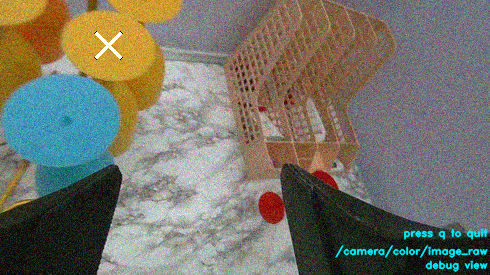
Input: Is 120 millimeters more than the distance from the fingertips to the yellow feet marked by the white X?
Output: no
